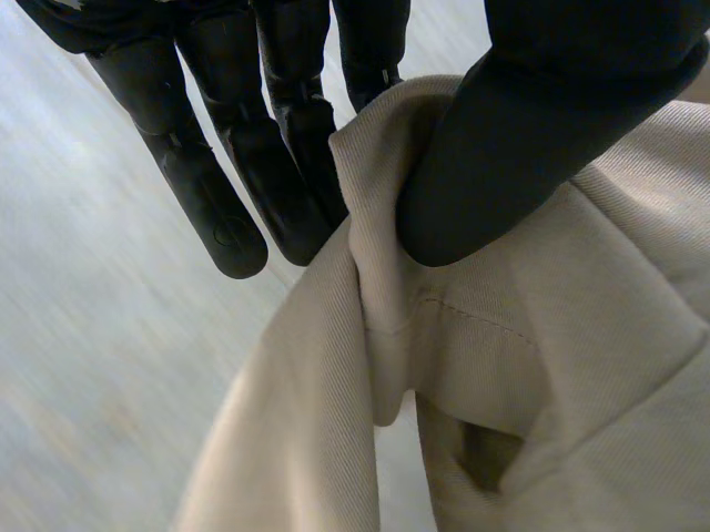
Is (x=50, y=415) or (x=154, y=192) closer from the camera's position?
(x=50, y=415)

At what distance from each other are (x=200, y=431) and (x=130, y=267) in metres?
0.215

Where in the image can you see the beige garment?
[577, 367]

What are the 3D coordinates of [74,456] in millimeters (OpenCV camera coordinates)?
(-300, 199, 460)

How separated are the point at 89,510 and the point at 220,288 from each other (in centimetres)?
26.9

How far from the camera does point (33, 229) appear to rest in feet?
1.696

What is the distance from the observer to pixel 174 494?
46.9cm

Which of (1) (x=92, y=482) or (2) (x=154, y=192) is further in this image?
(2) (x=154, y=192)

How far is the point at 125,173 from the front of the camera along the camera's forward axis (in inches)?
22.17

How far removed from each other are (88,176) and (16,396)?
0.270 metres

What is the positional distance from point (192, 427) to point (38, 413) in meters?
0.160

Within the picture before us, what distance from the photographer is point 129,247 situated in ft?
1.760

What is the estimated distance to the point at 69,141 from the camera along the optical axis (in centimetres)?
55.9

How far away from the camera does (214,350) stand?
1.717 ft

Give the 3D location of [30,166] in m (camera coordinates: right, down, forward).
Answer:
(-0.406, -0.129, 0.538)

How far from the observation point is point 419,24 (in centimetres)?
75.9

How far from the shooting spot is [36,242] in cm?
51.3
